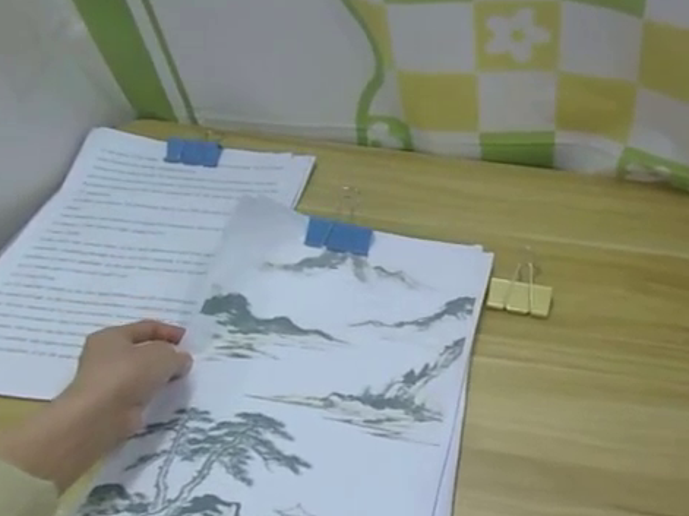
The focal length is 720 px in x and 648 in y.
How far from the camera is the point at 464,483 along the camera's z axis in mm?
482

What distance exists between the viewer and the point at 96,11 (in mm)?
717

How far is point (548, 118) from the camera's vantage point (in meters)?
0.647

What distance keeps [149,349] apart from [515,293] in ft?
0.865

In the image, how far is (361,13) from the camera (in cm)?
60.8

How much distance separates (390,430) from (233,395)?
0.111 m

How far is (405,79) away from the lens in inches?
26.04

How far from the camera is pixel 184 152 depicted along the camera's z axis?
739 millimetres

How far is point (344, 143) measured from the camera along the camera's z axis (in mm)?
725

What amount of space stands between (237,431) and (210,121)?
0.378m

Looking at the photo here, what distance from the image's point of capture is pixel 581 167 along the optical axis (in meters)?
0.664

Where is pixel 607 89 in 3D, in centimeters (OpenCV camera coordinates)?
(22.9, -16.7, 60.0)

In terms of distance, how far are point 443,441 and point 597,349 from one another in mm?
145

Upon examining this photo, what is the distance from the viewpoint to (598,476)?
0.465 metres

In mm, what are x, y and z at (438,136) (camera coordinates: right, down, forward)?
(91, -132, 697)

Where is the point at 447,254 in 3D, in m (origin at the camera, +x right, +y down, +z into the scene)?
(0.084, -0.003, 0.590)

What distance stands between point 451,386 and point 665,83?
329 millimetres
